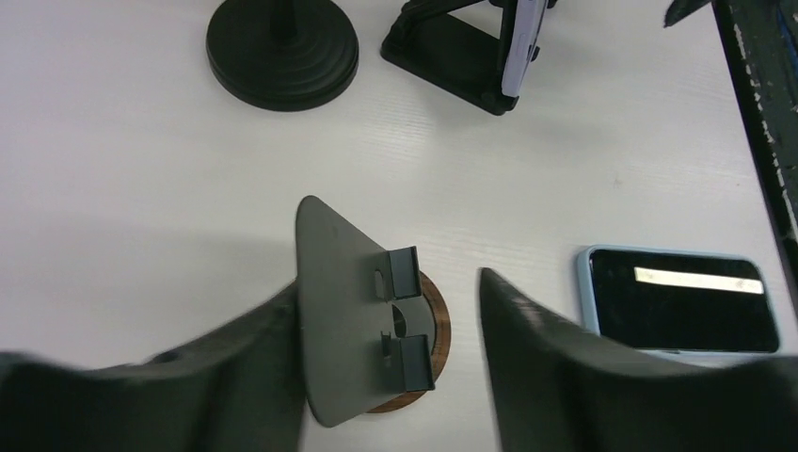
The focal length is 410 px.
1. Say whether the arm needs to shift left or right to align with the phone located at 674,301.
right
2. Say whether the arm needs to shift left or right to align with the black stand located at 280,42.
left
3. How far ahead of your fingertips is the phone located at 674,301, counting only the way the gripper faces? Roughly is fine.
60 mm
